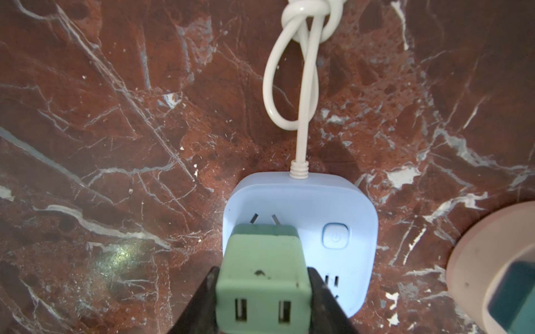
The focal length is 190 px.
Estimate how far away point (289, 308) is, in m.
0.077
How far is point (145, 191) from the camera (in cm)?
15.5
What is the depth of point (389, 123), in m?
0.127
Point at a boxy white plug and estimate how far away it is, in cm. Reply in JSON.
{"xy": [320, 204], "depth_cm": 11.4}
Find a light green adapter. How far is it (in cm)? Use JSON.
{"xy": [262, 287], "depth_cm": 7.7}
